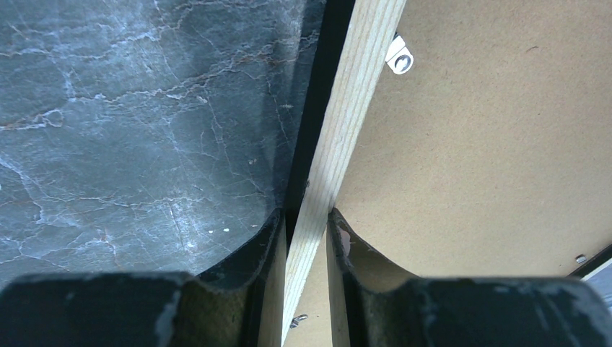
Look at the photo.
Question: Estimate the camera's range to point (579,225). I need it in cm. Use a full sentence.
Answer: From the viewpoint of this photo, point (579,225) is 23.4cm away.

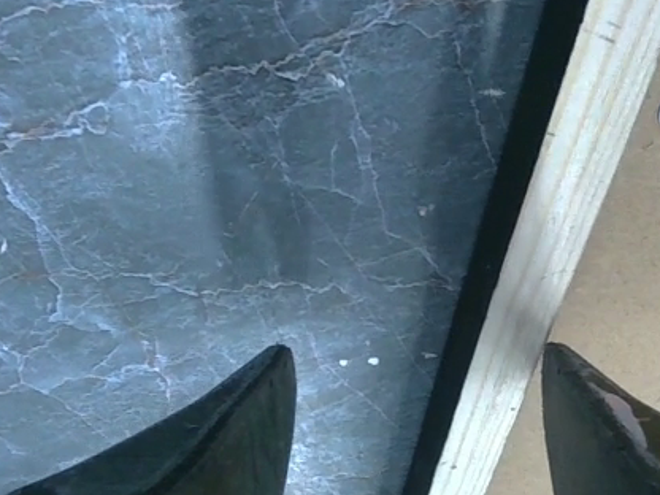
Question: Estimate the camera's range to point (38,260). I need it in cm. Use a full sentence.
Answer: From the viewpoint of this photo, point (38,260) is 15.5cm away.

